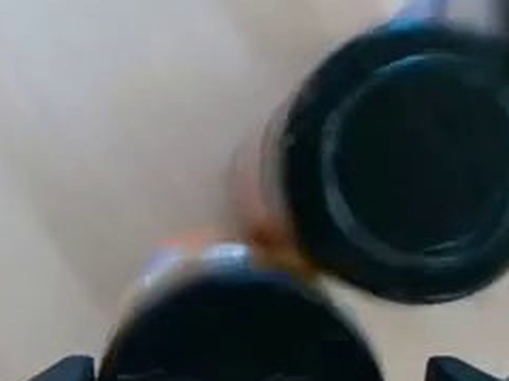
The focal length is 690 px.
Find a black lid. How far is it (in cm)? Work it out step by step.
Position in the image: (420, 145)
Endpoints: (419, 24), (419, 301)
Size in pixels = 301 - 24 = 277 px
Actual size ≈ 4.2 cm
Depth = focal length · actual size / size in pixels = 690 · 4.2 / 277 = 10.5 cm
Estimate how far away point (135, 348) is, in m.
0.099
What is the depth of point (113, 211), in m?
0.208
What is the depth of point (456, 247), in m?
0.105
